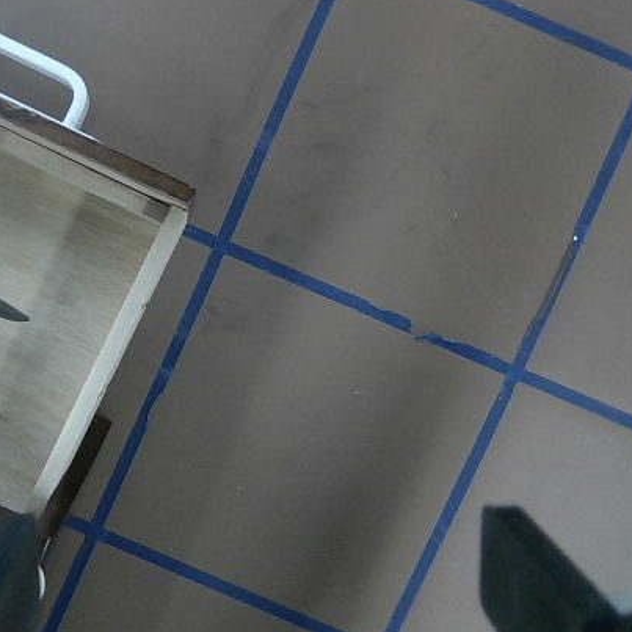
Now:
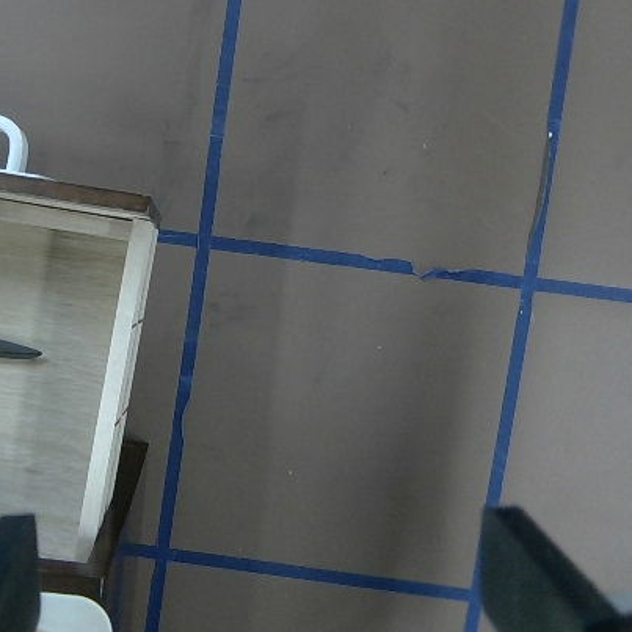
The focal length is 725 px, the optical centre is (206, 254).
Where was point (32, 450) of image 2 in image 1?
[6, 398]
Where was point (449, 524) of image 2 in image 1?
[374, 579]
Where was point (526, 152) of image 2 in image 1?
[547, 248]
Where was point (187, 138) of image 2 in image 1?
[233, 142]
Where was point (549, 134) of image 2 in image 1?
[574, 237]
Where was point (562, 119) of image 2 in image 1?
[590, 227]
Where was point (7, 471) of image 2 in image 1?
out of view
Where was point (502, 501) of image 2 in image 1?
[431, 570]
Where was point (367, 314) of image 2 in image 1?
[355, 358]
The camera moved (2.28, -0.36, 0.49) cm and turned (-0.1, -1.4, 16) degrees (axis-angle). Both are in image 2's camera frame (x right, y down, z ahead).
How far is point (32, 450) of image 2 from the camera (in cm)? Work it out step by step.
Same point in image 1: (6, 398)
Lens distortion: small
Corrected for the turn = (6, 398) rotated by (0.1, 1.4, -16) degrees = (72, 443)
Disparity in x = 72 - 32 = 40 px
Pixels from centre = 72 - 206 = -134 px
Depth = (focal length × move right - pixels from centre × move ahead) / disparity = (725 × 2.28 - (-134) × 0.49) / 40 = (1653 - (-65.66)) / 40 = 1718.66 / 40 = 43.0 cm
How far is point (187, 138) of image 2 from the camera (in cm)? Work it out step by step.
Same point in image 1: (233, 142)
Lens distortion: small
Corrected for the turn = (233, 142) rotated by (0.1, 1.4, -16) degrees = (218, 135)
Disparity in x = 218 - 187 = 31 px
Pixels from centre = 218 - 206 = 12 px
Depth = (focal length × move right - pixels from centre × move ahead) / disparity = (725 × 2.28 - 12 × 0.49) / 31 = (1653 - 5.88) / 31 = 1647.12 / 31 = 53.1 cm
